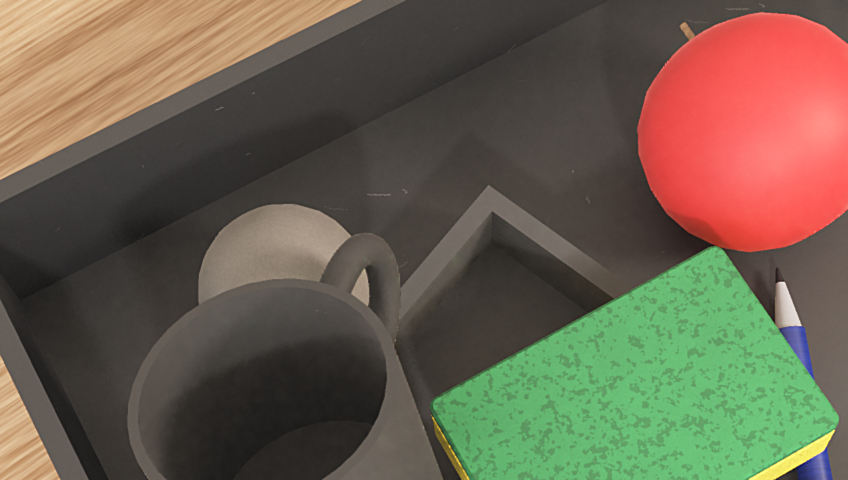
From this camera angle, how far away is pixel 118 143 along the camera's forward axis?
1.719 ft

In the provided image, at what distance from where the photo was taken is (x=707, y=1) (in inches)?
24.40

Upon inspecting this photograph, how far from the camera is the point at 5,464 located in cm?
56.3

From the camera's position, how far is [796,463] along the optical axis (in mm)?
512

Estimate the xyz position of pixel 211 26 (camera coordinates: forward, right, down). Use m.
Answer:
(0.624, -0.080, -0.080)

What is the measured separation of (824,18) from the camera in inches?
24.25

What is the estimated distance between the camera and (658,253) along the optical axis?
1.911 feet

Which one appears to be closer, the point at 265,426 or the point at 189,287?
the point at 265,426

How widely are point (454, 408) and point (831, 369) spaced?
0.470 ft

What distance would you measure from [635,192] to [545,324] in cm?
6.1

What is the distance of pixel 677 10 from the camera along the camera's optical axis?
0.619 meters

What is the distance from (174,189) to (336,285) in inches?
4.50

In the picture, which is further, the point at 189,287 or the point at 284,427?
the point at 189,287

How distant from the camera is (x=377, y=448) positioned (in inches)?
17.09

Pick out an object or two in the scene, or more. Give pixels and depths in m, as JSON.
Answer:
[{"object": "mug", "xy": [285, 383], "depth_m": 0.507}]

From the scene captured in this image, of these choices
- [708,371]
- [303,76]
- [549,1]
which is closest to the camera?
[708,371]

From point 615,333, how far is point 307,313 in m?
0.098

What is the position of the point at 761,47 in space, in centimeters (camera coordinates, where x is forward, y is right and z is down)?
(52.4, 10.6, -6.1)
